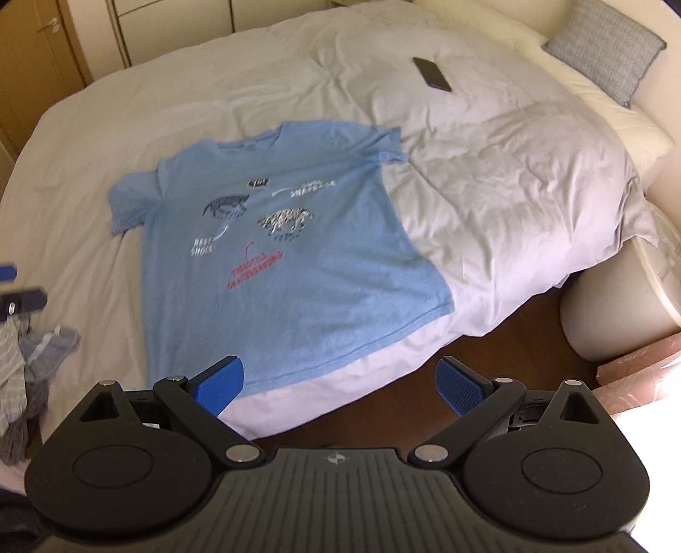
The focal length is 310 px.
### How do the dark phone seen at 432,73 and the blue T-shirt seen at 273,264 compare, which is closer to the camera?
the blue T-shirt

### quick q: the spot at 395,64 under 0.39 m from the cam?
nope

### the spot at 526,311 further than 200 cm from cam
nope

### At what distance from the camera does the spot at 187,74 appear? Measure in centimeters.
85.6 cm

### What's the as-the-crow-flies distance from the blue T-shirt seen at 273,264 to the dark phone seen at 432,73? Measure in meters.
0.740 m

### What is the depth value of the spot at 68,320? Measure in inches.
17.2 in

